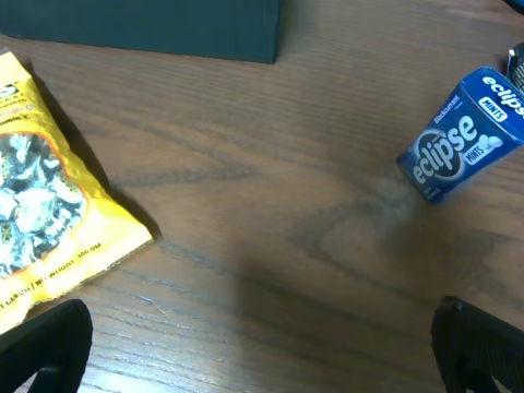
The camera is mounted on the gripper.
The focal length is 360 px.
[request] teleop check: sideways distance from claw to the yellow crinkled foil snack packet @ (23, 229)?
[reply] 12.3 centimeters left
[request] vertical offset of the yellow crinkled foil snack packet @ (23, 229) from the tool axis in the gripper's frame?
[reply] 2.2 centimeters down
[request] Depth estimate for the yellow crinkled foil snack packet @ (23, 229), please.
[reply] Roughly 18.3 centimeters
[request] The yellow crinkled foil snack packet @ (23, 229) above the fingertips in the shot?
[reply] Yes
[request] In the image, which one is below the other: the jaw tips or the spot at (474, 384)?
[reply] The spot at (474, 384)
